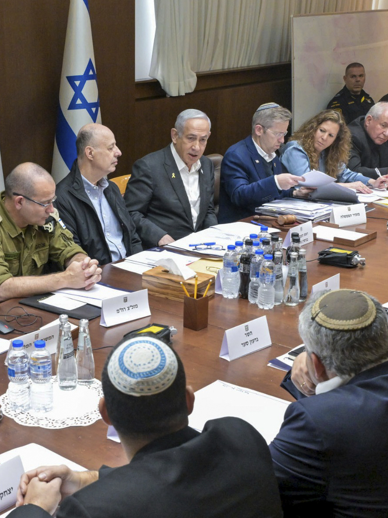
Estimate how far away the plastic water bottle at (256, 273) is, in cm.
282.4
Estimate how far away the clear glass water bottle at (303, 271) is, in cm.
287.7
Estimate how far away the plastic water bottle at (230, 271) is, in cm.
286.5
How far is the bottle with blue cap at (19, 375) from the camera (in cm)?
206.2
